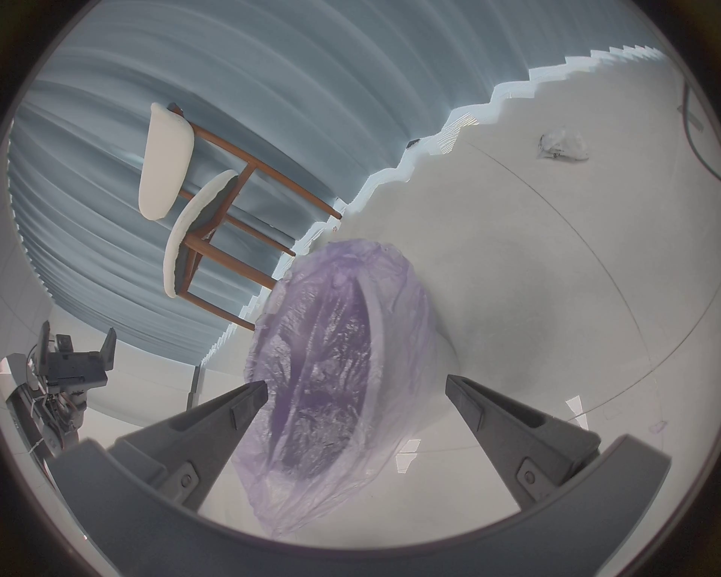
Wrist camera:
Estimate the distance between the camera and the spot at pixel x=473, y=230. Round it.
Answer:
About 0.35 m
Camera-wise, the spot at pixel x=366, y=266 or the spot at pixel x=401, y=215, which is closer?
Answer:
The spot at pixel x=366, y=266
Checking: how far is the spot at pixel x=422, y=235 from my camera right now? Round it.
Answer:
About 0.44 m
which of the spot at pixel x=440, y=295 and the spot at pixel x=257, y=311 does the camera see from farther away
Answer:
The spot at pixel x=257, y=311
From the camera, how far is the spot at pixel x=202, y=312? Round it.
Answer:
About 1.25 m
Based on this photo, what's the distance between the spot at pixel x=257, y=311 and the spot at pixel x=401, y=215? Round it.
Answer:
About 0.99 m
